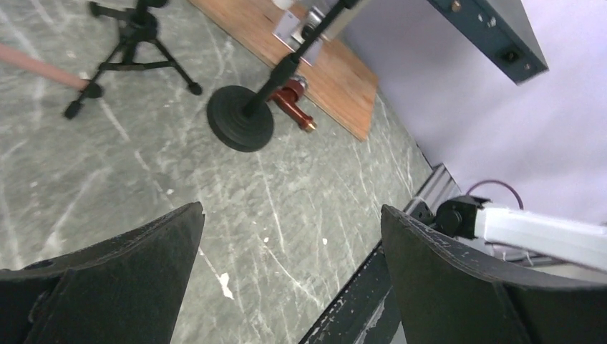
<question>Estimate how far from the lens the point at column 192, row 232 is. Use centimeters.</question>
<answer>13.7 centimeters</answer>
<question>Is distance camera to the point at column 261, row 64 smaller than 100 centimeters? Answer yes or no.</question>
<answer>yes</answer>
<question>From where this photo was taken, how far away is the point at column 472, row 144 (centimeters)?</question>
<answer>76.5 centimeters</answer>
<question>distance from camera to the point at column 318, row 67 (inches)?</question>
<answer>24.8 inches</answer>
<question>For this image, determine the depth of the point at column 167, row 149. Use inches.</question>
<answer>15.6 inches</answer>
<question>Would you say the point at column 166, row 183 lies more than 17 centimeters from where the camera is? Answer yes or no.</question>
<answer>yes</answer>
